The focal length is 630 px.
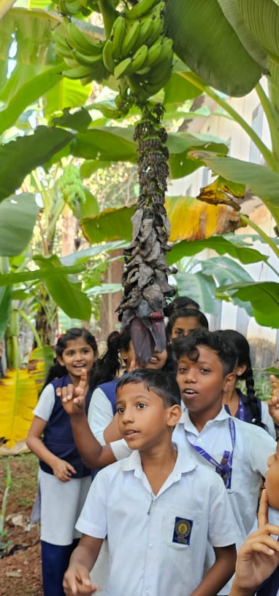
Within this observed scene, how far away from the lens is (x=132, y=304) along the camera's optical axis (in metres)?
2.06

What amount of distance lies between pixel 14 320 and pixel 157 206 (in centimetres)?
458

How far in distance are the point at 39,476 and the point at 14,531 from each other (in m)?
2.09

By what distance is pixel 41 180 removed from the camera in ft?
22.8

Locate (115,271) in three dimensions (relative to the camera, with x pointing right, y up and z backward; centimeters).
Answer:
(-44, 49, -1198)

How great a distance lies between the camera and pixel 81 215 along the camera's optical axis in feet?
17.2

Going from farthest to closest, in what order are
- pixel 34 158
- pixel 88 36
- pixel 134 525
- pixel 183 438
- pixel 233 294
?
pixel 233 294
pixel 34 158
pixel 88 36
pixel 183 438
pixel 134 525

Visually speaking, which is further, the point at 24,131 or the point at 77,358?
the point at 24,131

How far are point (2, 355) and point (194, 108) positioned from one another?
6900mm

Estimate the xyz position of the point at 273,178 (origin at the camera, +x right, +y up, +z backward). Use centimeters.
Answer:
(52, 46, -249)

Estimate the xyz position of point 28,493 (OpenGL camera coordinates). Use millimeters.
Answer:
(-986, -1736, -5542)

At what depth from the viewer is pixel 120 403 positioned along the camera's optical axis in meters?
1.72

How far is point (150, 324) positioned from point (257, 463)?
22.2 inches

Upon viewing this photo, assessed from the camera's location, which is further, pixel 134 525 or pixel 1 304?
pixel 1 304

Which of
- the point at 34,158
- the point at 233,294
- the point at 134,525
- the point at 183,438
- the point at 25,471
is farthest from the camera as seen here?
the point at 25,471

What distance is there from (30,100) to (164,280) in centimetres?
139

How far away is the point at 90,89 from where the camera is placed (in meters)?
4.52

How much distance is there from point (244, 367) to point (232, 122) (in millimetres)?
8666

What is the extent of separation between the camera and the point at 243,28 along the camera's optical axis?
2075mm

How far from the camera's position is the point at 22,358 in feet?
27.0

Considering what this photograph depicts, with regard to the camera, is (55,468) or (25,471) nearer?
(55,468)

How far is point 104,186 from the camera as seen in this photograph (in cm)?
1255

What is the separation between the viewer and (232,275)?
5052 millimetres
